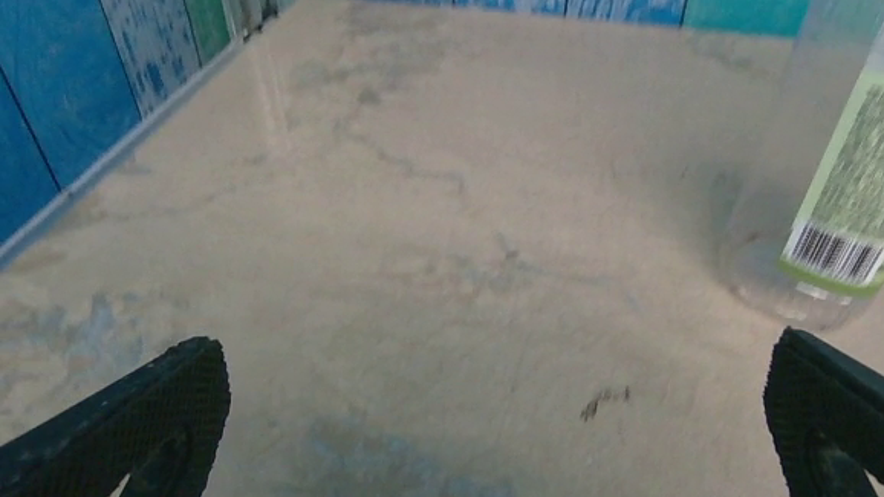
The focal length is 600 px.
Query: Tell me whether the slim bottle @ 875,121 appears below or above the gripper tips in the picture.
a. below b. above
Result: b
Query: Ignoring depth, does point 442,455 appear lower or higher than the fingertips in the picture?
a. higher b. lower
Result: b
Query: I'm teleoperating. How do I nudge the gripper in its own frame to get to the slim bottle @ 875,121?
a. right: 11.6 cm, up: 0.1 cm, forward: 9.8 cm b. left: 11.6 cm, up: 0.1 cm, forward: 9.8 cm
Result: a
